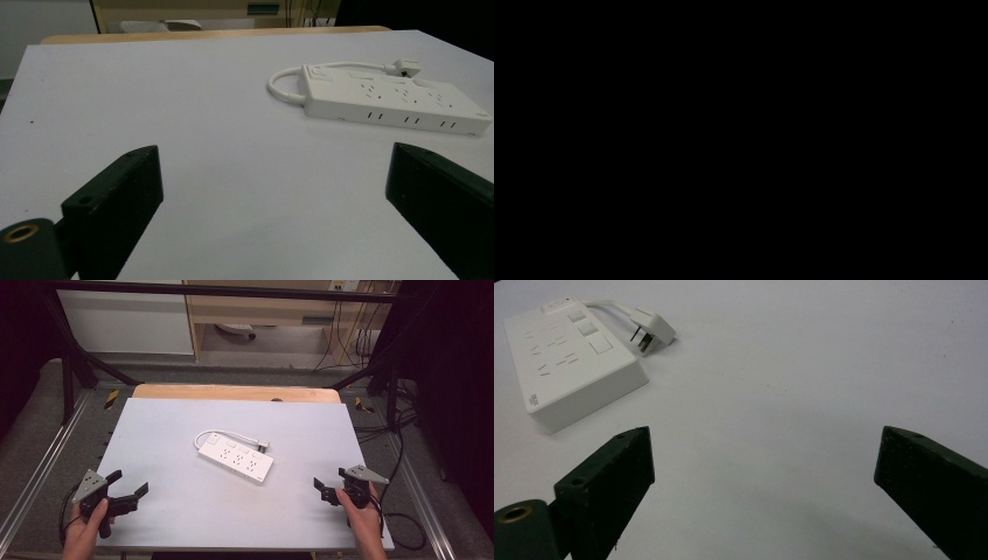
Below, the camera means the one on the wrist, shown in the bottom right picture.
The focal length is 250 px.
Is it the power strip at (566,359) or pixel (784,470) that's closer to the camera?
pixel (784,470)

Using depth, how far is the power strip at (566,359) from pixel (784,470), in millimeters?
204 mm

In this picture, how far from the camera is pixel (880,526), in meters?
0.120 m

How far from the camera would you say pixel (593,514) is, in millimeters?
60 mm

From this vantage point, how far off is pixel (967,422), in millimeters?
153 mm

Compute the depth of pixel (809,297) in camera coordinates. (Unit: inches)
11.5 in

